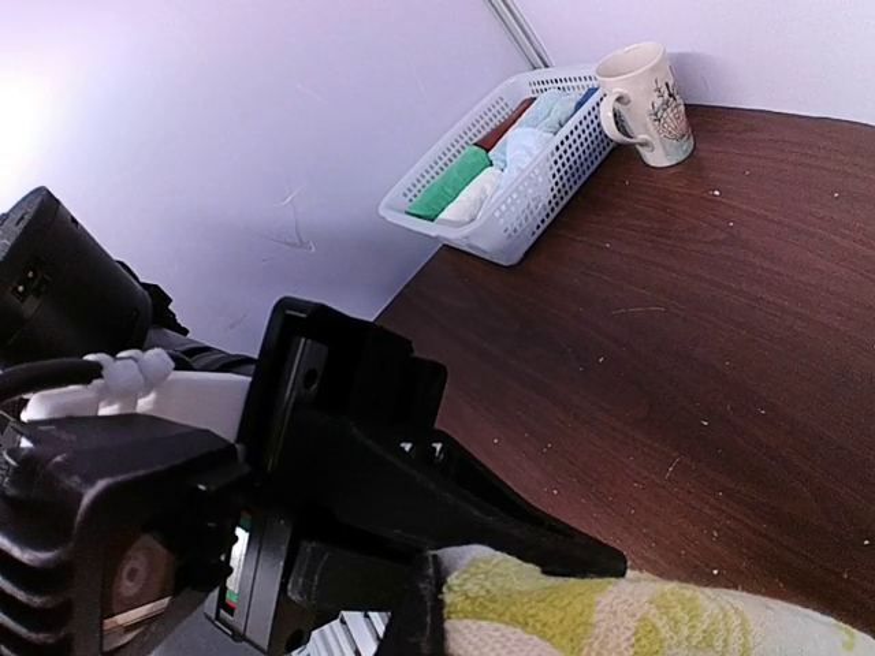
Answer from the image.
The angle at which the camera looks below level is 36 deg.
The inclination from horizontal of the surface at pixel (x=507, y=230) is 73 deg.
